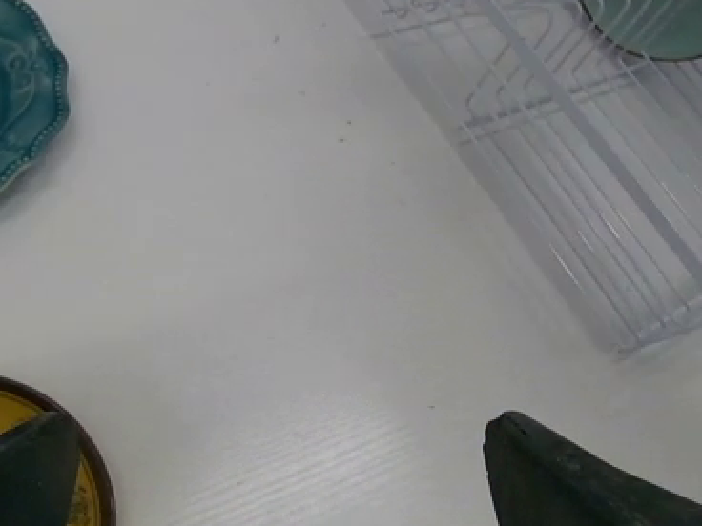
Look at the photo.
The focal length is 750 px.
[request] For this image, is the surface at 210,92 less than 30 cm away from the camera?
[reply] nope
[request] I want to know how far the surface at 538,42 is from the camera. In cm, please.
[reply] The camera is separated from the surface at 538,42 by 64.4 cm.
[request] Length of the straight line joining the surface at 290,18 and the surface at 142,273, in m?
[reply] The direct distance between the surface at 290,18 and the surface at 142,273 works out to 0.251 m.
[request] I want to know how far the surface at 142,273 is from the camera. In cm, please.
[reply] The camera is separated from the surface at 142,273 by 41.8 cm.
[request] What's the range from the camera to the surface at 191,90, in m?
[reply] The camera sees the surface at 191,90 at a depth of 0.501 m.
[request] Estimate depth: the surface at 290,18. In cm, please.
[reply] Relative to the camera, the surface at 290,18 sits at a depth of 57.1 cm.
